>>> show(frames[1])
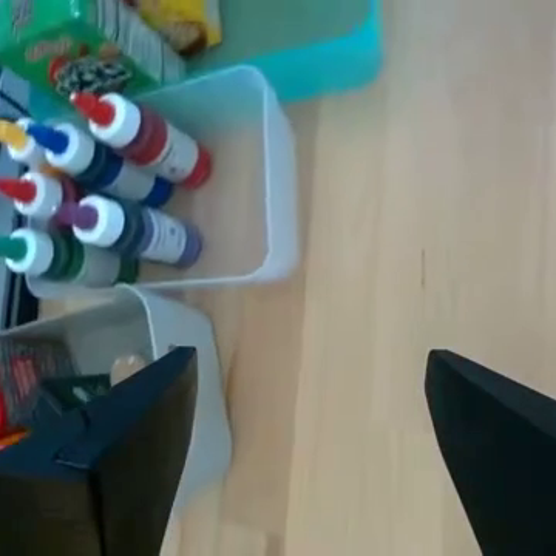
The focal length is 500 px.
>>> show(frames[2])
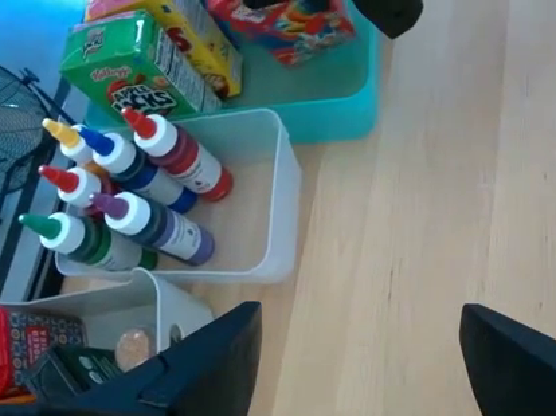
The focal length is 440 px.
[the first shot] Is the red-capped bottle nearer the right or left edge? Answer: left
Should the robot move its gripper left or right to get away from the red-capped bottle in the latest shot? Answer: right
